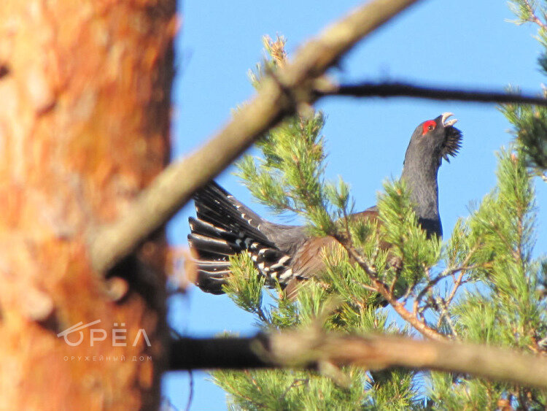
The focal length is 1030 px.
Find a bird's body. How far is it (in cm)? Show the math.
Location: (295, 242)
Endpoints: (197, 260), (457, 150)
Span in the image = √((457 − 197)² + (260 − 150)²) = 282 px
Real span ≈ 76.0 cm
Distance from the camera = focal length × real span ÷ span in the image = 1030 × 76.0 ÷ 282 = 277.6 cm
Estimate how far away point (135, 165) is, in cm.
127.0
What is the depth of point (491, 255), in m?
2.00
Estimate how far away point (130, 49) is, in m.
1.28
